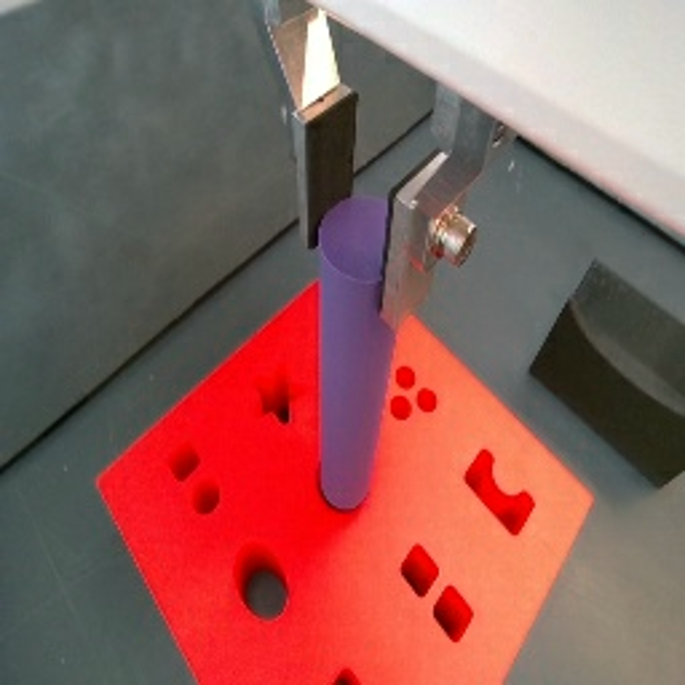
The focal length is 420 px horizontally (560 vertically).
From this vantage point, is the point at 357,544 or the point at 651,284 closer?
the point at 357,544

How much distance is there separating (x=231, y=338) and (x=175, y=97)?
0.17 metres

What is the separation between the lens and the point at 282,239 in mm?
436

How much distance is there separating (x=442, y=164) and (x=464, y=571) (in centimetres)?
19.4

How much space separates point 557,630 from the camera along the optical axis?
28.1 cm

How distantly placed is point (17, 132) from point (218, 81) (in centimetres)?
16.3

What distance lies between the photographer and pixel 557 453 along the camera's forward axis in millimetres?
340

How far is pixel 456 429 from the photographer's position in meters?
0.29

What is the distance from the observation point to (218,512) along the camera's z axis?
0.26m

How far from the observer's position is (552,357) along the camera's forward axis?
0.35 metres

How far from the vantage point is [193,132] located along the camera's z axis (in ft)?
1.23

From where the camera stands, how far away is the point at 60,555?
29.0 cm

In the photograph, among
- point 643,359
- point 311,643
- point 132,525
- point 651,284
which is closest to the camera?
point 311,643

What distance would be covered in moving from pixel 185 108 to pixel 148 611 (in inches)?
12.08

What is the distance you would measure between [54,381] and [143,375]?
64mm

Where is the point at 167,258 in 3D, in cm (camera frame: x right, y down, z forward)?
(-14.7, -5.8, 36.8)

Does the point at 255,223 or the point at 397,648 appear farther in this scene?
the point at 255,223

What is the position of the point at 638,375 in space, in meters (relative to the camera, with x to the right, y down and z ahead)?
(0.274, 0.021, 0.374)

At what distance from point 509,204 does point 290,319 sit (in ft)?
0.98

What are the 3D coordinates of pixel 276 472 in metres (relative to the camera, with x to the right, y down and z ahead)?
(-0.037, 0.062, 0.271)

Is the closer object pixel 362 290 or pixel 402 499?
pixel 362 290

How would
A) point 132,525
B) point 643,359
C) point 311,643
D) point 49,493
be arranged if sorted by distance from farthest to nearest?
point 643,359, point 49,493, point 132,525, point 311,643

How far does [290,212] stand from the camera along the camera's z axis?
1.437 ft
